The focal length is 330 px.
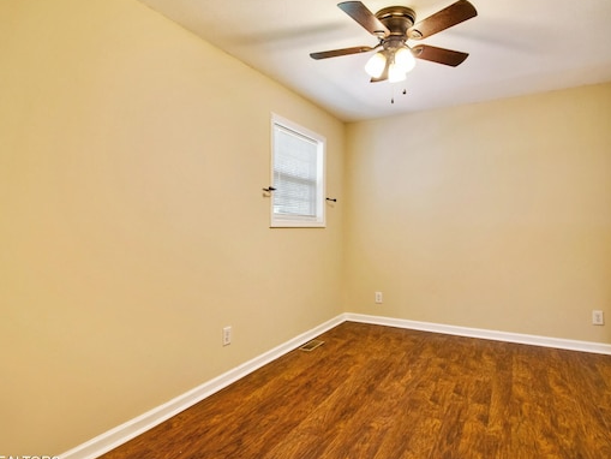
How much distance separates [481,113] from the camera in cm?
324

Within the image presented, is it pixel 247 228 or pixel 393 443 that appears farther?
pixel 247 228

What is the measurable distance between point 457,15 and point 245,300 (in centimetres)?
229

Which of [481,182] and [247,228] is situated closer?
[247,228]

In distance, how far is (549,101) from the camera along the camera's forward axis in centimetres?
293

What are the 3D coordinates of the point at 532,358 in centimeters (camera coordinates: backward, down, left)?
(-265, 110, -194)

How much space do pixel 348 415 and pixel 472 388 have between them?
930 mm

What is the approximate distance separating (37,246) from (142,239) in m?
0.47

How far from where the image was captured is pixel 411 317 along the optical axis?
362 centimetres

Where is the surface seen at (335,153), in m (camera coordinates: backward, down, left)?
(-3.87, -0.90, -0.37)

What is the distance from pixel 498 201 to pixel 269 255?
2318 mm

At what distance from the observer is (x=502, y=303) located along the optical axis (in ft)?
10.3

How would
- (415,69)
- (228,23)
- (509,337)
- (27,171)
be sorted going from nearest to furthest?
1. (27,171)
2. (228,23)
3. (415,69)
4. (509,337)

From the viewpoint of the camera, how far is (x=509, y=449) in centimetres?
157

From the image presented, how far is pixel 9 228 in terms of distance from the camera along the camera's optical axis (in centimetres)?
149

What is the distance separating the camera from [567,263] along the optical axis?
285 cm

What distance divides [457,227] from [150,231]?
284 cm

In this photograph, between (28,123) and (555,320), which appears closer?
(28,123)

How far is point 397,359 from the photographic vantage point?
2.76m

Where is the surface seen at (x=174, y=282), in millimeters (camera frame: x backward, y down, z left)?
(-2145, 333, 802)

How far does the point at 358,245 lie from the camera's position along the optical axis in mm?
3975

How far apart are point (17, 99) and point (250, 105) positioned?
1.48 meters

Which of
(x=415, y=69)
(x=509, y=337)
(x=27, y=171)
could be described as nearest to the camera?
(x=27, y=171)
